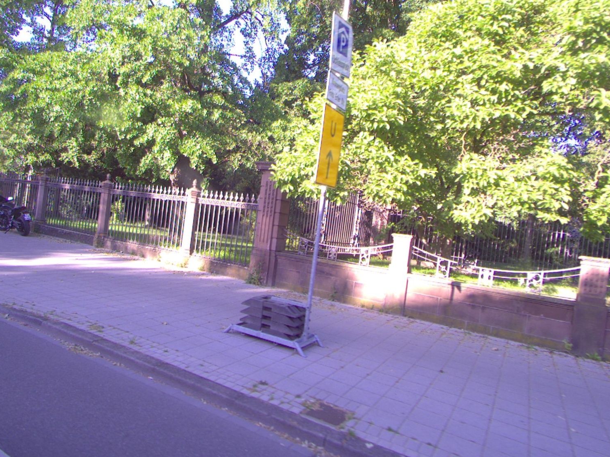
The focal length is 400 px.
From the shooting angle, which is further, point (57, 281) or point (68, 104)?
point (68, 104)

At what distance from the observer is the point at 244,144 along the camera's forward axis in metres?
11.7

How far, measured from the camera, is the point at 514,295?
6.80m

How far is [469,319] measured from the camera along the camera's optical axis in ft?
23.4

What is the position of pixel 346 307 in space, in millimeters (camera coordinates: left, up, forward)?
(-812, -1500, 8005)

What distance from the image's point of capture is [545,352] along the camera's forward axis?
6323mm

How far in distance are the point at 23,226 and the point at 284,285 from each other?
9398mm

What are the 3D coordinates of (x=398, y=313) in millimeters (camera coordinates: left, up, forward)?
(-1756, -1543, 7670)

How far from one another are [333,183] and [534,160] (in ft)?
11.9

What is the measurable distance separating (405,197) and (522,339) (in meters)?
2.93

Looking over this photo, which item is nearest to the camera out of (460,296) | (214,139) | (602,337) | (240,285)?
(602,337)

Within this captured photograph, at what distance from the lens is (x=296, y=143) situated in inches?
335

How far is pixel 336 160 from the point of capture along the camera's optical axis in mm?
5176

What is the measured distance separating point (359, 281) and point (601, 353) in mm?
3917

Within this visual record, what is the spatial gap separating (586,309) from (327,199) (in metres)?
4.35

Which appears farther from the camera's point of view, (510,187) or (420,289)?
(420,289)

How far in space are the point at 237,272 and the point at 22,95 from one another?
10.9 m

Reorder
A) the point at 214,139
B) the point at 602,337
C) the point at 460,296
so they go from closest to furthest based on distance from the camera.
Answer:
the point at 602,337
the point at 460,296
the point at 214,139

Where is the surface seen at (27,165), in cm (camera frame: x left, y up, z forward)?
(1434, 314, 2026)

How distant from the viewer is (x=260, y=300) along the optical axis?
751 centimetres

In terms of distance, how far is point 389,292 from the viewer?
7757 mm

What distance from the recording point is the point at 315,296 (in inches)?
336

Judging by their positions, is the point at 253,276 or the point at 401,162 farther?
the point at 253,276
